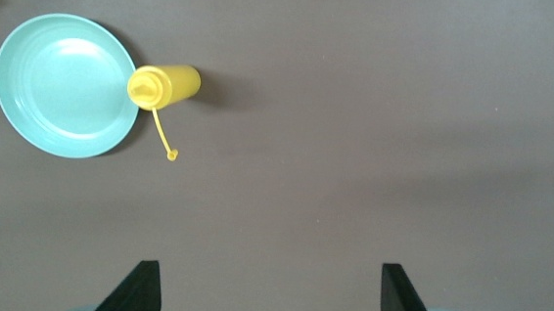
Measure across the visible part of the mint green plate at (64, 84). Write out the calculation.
Actual size ≈ 19.9 cm
Edges: (66, 14), (66, 156)
Apparent size = 156 - 14 = 142 px
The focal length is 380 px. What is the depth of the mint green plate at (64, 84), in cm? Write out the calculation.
Depth = focal length * actual size / apparent size = 380 * 19.9 / 142 = 53.3 cm
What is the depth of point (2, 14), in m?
0.522
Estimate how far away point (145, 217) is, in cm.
58.8
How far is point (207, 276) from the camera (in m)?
0.611
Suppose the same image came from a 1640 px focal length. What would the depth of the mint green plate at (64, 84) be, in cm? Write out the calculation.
Depth = focal length * actual size / apparent size = 1640 * 19.9 / 142 = 229.8 cm
